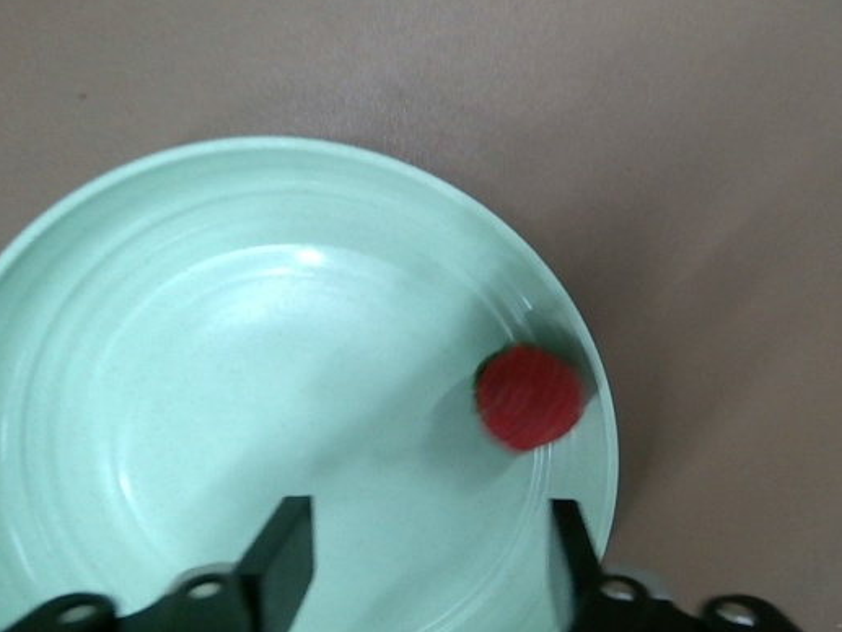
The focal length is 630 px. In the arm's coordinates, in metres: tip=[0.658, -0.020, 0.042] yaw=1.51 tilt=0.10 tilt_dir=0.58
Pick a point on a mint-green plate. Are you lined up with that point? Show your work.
Mint-green plate: at (241, 323)
Going straight down, the gripper lands at: (429, 460)
Offset right in the picture ≈ -0.057 m
Offset up in the picture ≈ 0.047 m
Picture right, in the arm's axes = (cos(yaw), sin(yaw)) = (cos(1.51), sin(1.51)) = (0.061, 0.998)
Picture up, in the arm's axes = (-sin(yaw), cos(yaw)) = (-0.998, 0.061)
Move = offset right × picture right + offset up × picture up = -0.057 × (0.061, 0.998) + 0.047 × (-0.998, 0.061) = (-0.050, -0.054) m
Goal = tip + move = (0.658, -0.020) + (-0.050, -0.054) = (0.608, -0.074) m
Length of the move = √((-0.050)² + (-0.054)²) = 0.074 m
Lined up (within 0.02 m)? 0.074 ≥ 0.02, so no
